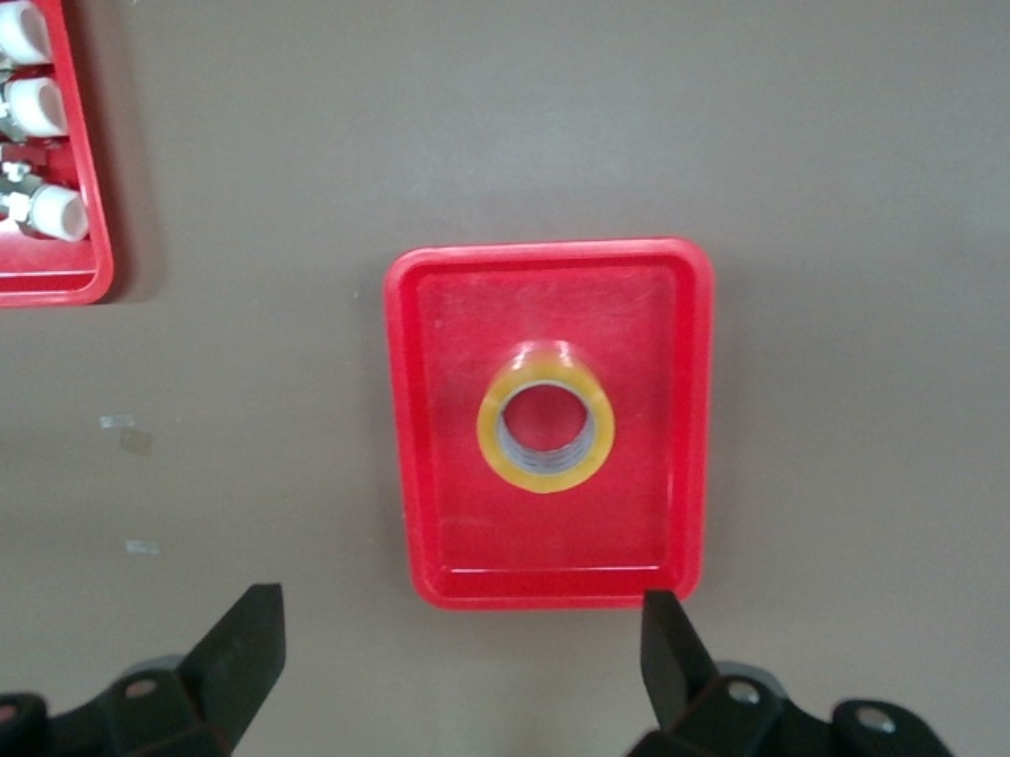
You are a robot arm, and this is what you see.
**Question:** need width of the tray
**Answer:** Probably around 0.267 m.

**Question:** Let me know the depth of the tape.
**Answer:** Around 0.548 m.

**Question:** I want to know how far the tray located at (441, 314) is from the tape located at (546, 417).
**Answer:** Approximately 0.130 m.

